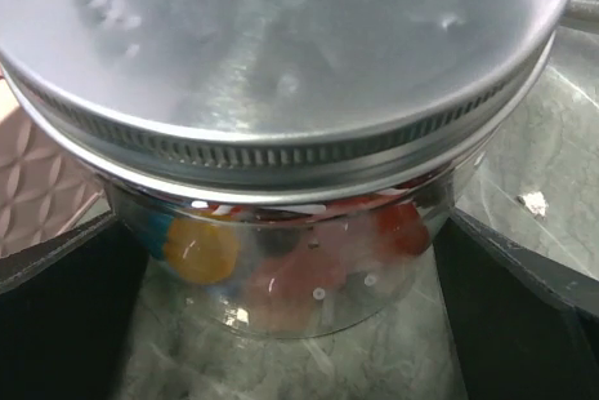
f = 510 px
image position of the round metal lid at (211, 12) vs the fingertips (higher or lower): higher
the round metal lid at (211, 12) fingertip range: 0.10 m
